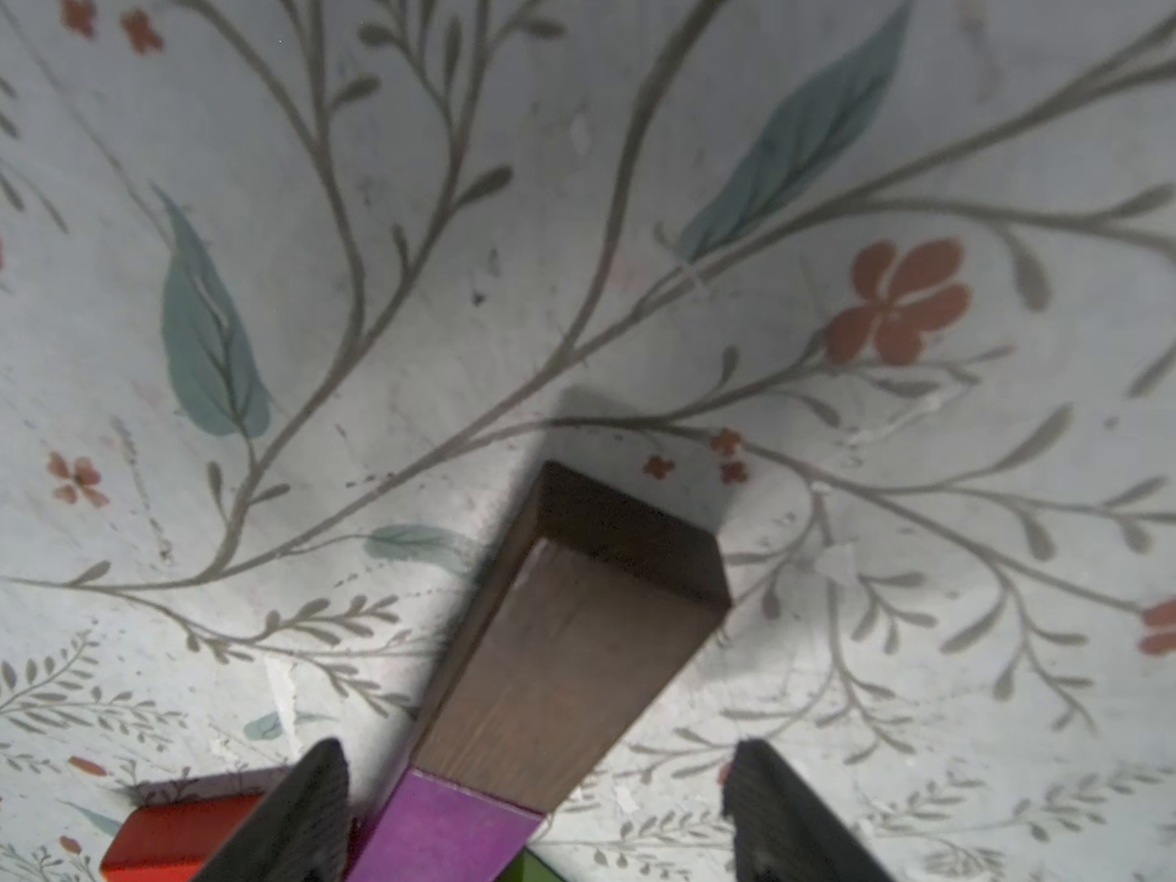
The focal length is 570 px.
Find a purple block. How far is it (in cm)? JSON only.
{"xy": [441, 840], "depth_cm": 11.6}
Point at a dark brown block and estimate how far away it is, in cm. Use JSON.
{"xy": [603, 594], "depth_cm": 7.7}
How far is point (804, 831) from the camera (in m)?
0.071
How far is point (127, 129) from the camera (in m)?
0.066
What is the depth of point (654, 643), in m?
0.081
